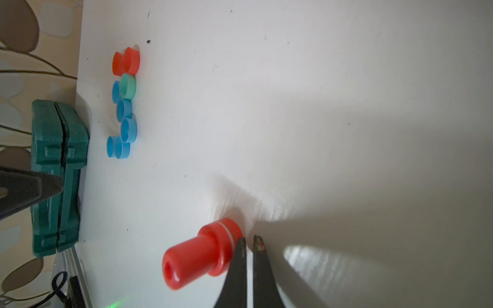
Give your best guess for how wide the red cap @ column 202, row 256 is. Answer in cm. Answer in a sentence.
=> To fit around the red cap @ column 202, row 256, the fingers should spread 2.3 cm.
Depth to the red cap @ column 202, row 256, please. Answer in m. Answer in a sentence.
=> Relative to the camera, the red cap @ column 202, row 256 sits at a depth of 0.084 m.
